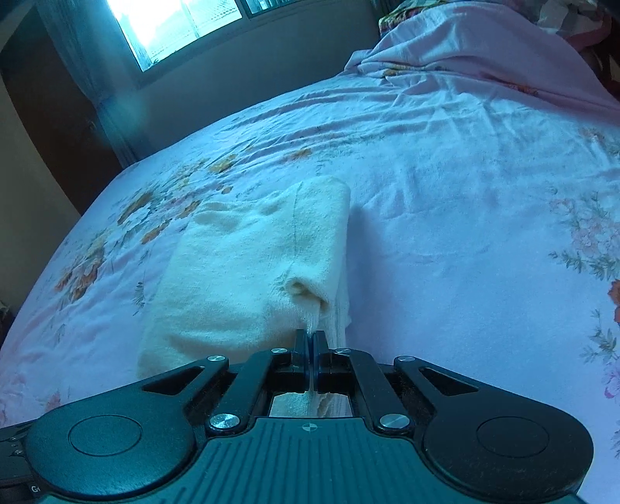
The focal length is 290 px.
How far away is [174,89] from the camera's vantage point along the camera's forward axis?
1.450m

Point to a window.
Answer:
[174,23]

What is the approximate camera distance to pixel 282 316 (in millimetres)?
155

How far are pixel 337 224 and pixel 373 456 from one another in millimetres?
164

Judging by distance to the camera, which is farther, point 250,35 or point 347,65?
point 250,35

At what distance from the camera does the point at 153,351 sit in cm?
17.4

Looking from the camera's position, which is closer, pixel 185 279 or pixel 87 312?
pixel 185 279

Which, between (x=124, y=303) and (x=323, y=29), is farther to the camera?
(x=323, y=29)

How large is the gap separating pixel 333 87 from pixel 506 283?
79.1 cm

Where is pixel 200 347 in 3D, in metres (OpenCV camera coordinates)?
(-0.068, 0.050, 0.168)

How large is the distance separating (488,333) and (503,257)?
0.069 m

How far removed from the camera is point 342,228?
0.642ft

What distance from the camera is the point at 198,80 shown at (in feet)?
4.679

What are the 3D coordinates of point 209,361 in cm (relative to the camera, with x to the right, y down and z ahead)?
(-3.2, 3.0, 8.5)

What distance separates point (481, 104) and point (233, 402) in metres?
0.532

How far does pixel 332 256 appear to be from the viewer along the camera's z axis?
0.573ft

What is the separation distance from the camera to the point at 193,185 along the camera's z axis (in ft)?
1.714

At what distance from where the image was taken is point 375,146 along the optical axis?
36.6 cm
